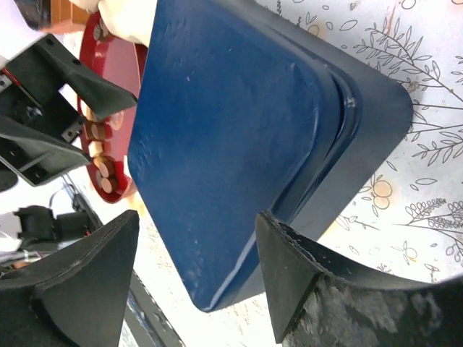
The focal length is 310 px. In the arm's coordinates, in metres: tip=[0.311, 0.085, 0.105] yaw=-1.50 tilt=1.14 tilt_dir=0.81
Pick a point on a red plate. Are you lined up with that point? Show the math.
Red plate: pixel (111, 56)
Where the gripper would land if it went straight down: (251, 205)
Gap right in the image ≈ -0.398 m
Gap up in the image ≈ 0.168 m
Image right, in the arm's axes = (cos(yaw), sin(yaw)) = (cos(-1.50), sin(-1.50)) = (0.071, -0.997)
Image up, in the arm's axes = (-sin(yaw), cos(yaw)) = (0.997, 0.071)
Move = gap right × image right + gap up × image up = -0.398 × (0.071, -0.997) + 0.168 × (0.997, 0.071) = (0.139, 0.409) m
Goal = tip + move = (0.311, 0.085) + (0.139, 0.409) = (0.450, 0.494) m
Length of the move = √(0.139² + 0.409²) = 0.432 m
Lined up (within 0.02 m)? 0.432 ≥ 0.02, so no
